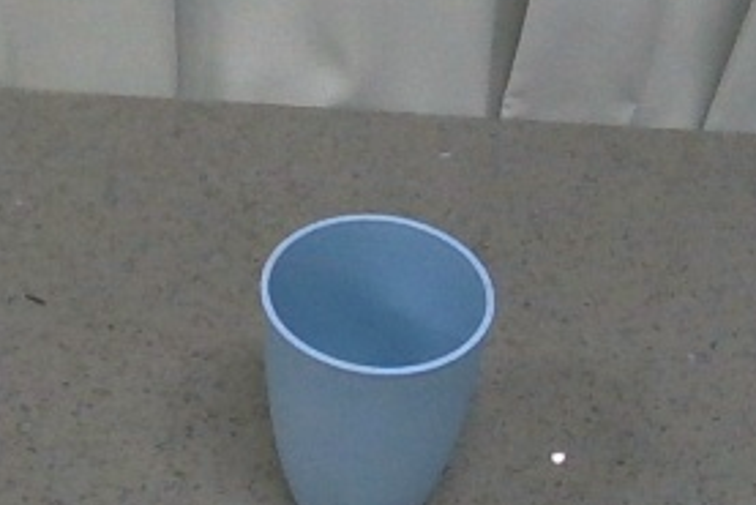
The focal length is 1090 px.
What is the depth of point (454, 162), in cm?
62.0
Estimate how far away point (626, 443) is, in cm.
45.4
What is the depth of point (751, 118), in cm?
65.6
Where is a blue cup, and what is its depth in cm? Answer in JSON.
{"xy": [378, 301], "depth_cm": 41.8}
